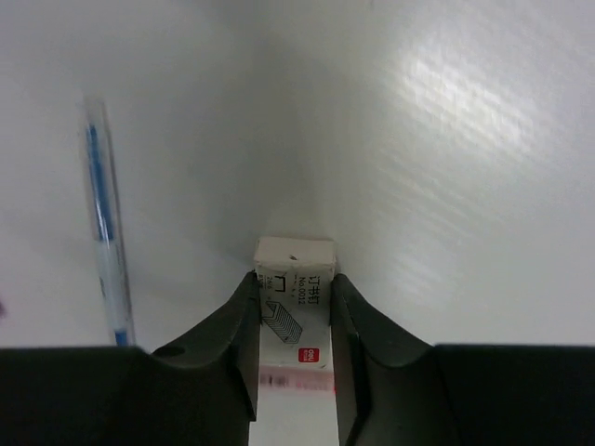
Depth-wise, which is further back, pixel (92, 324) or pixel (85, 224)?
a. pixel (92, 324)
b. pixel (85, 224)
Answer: a. pixel (92, 324)
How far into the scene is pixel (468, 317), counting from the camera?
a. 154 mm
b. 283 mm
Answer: a. 154 mm
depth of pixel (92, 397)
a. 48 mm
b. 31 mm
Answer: b. 31 mm
